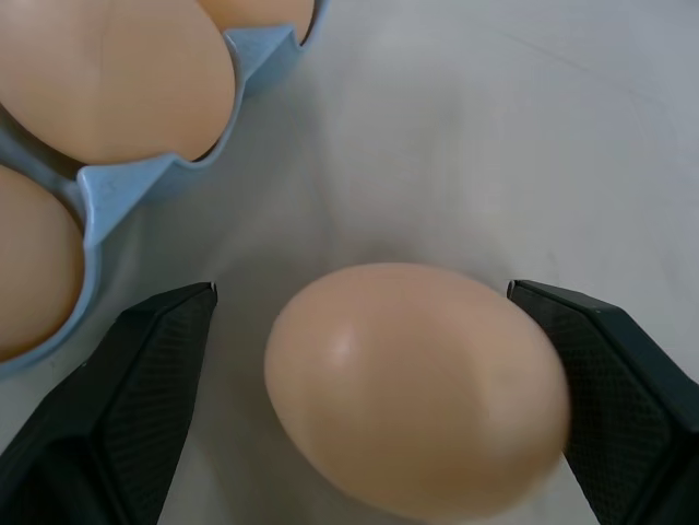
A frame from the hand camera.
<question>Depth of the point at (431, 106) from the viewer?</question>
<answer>14.9 centimetres</answer>
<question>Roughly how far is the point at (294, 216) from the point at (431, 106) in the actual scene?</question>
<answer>6.7 centimetres</answer>
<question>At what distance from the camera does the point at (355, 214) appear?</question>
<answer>12.2 centimetres</answer>
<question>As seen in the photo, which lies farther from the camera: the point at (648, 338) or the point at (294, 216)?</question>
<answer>the point at (294, 216)</answer>
